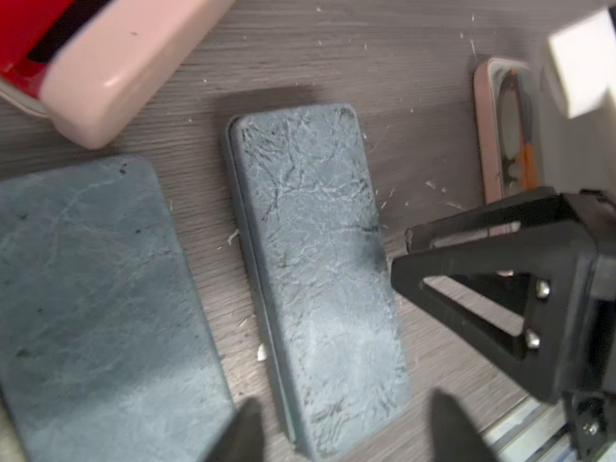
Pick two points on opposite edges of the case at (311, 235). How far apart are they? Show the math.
True size ≈ 15.7 cm
Edge pixels: (286, 108), (353, 448)
Apparent size = √((353 − 286)² + (448 − 108)²) = 347 px
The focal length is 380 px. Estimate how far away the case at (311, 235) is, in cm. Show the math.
Distance = focal length × true size / apparent size = 380 × 15.7 / 347 = 17.2 cm
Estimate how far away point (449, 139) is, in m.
0.280
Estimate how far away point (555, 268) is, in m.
0.131
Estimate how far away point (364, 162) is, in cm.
19.8
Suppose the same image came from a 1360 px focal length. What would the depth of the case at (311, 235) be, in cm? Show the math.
Distance = focal length × true size / apparent size = 1360 × 15.7 / 347 = 61.5 cm
